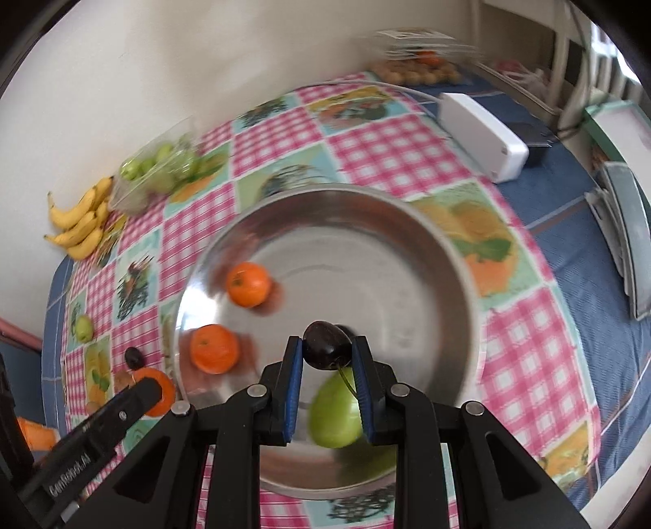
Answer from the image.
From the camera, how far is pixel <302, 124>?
roughly 295 millimeters
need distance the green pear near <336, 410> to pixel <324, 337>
roughly 53 millimeters
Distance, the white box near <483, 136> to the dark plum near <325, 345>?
roughly 240 millimeters
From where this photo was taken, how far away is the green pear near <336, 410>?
roughly 133 millimeters
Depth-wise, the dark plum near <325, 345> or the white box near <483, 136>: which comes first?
the dark plum
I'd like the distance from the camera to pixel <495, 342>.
roughly 148 millimeters
